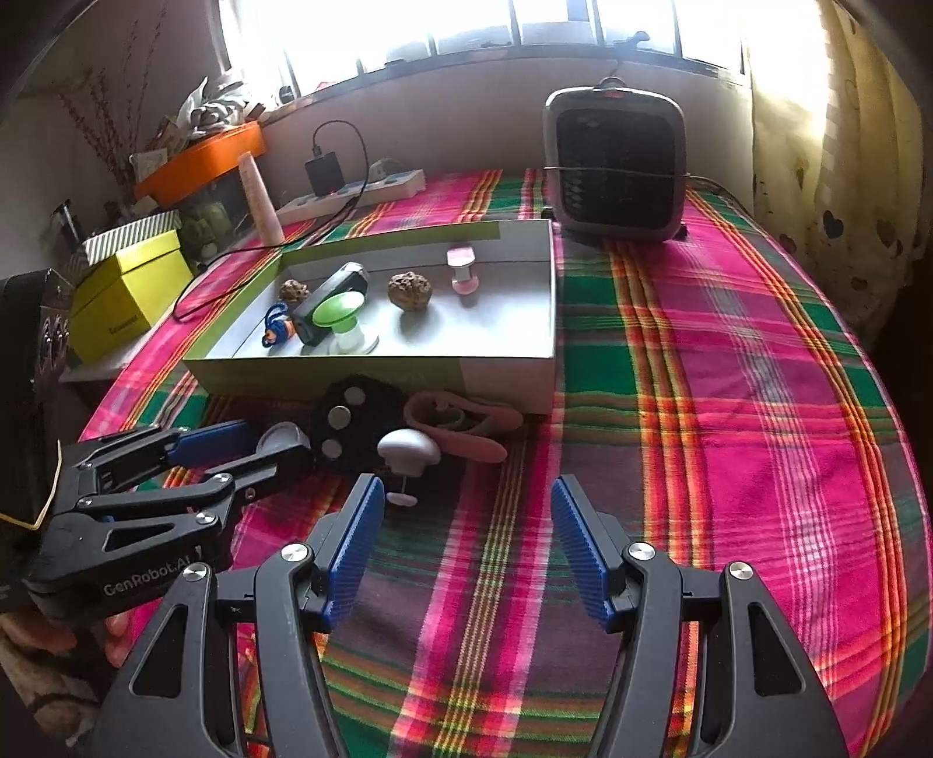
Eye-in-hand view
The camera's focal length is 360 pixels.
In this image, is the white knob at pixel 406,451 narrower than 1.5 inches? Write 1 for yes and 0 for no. 1
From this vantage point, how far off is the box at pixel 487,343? 8 inches.
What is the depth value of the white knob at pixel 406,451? 6 inches.
